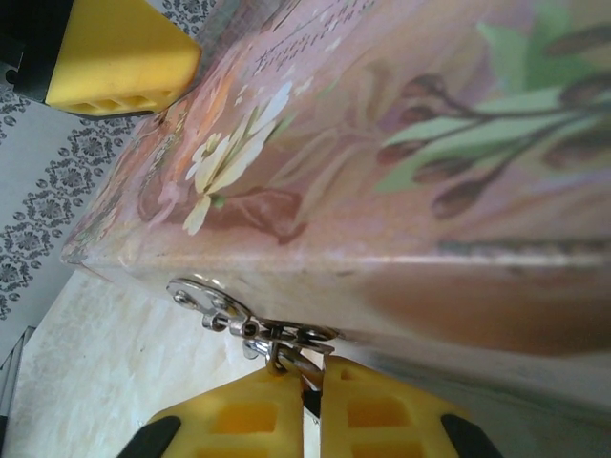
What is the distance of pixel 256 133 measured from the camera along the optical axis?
0.071 meters

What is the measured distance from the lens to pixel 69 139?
1.939 ft

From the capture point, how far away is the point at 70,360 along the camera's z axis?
36.5 centimetres

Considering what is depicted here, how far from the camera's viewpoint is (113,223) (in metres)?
0.116

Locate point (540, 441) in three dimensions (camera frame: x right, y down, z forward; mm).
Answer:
(54, 48, 85)

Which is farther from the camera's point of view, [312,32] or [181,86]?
[181,86]

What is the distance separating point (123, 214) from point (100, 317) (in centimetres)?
30.2

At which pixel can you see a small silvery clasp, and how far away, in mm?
[250, 322], 84 mm

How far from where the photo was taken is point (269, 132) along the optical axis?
0.067 m

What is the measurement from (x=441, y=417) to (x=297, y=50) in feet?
0.241

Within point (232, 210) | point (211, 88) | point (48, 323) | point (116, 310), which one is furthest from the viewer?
point (48, 323)

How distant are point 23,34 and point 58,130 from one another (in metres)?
0.526

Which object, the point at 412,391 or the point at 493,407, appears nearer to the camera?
the point at 412,391

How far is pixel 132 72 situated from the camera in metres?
0.134

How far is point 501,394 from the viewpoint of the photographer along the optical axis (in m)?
0.093

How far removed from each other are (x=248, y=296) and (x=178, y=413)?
2.3 cm

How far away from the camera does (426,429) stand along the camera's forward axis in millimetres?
60

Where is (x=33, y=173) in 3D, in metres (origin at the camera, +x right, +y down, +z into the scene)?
(-0.421, -0.093, 0.575)
